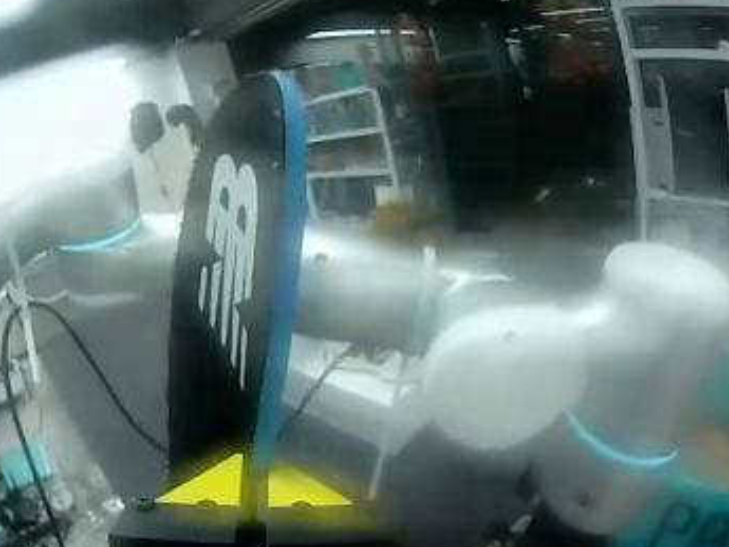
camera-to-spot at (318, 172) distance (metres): 4.46
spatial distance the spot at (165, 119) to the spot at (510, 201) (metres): 3.77
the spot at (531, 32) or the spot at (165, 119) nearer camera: spot at (531, 32)
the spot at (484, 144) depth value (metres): 4.06
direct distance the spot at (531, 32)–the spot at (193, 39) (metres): 3.83
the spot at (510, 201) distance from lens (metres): 4.16
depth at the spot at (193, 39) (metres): 4.62
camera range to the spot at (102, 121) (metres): 3.91
